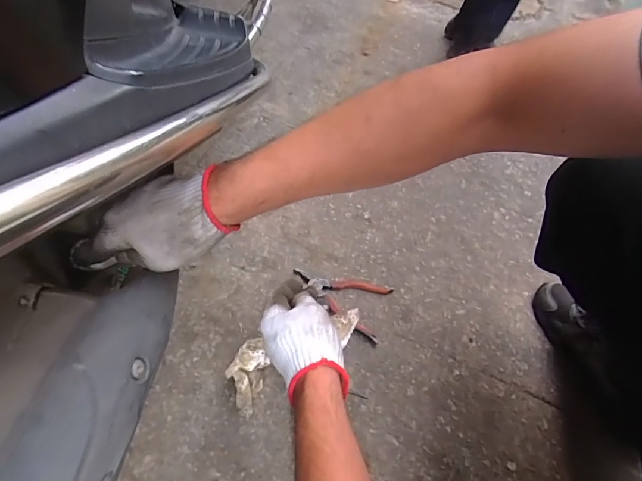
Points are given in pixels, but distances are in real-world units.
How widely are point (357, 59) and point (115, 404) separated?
1.379 m

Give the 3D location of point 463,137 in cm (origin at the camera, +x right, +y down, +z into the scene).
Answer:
(11.3, -8.2, 30.1)

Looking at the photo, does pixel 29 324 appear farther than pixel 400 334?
No

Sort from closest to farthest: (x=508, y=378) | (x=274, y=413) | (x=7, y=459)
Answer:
(x=7, y=459) → (x=274, y=413) → (x=508, y=378)

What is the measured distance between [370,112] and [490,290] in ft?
1.958

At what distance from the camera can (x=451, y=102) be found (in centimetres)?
28.3

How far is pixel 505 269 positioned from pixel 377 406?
1.365 ft

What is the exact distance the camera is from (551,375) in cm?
65.5

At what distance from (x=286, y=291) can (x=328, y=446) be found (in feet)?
0.648

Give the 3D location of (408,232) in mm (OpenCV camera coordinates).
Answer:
(190, -17, 822)

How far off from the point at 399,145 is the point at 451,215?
0.629 metres

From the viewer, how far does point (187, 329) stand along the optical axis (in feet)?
2.066

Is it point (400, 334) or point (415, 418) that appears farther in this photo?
point (400, 334)

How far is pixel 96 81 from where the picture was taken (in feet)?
0.586

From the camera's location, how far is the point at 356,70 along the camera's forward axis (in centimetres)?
131.2

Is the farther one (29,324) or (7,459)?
(29,324)

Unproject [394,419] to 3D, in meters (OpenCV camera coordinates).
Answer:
(0.112, 0.274, 0.581)

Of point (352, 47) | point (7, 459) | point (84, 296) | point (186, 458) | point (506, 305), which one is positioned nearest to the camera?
point (7, 459)

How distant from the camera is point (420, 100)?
28.3 cm

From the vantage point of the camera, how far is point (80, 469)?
24.0 centimetres

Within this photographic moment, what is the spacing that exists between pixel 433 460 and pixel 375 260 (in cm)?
35.5

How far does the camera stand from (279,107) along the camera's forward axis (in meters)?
1.091

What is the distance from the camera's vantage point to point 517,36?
1949 mm
